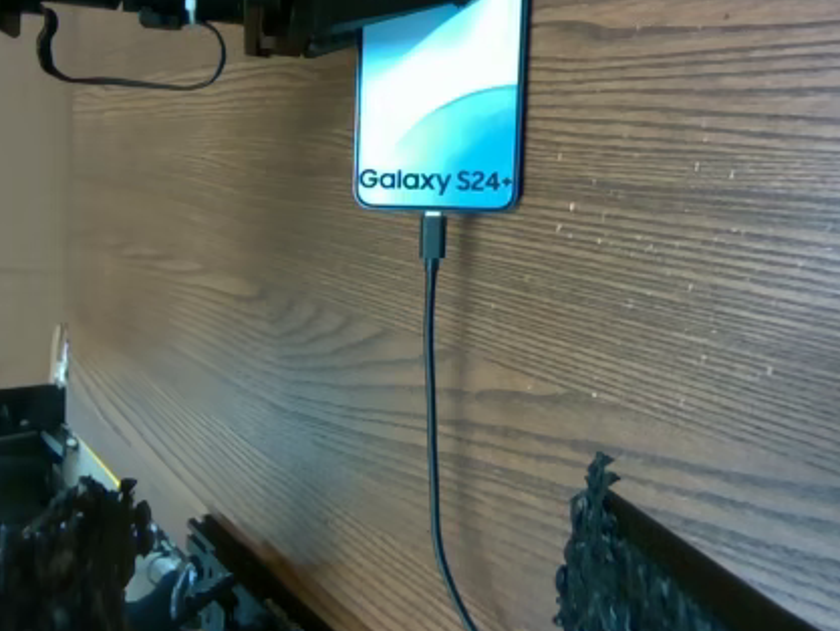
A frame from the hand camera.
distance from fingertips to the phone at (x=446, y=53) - 258 mm
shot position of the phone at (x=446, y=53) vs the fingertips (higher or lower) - higher
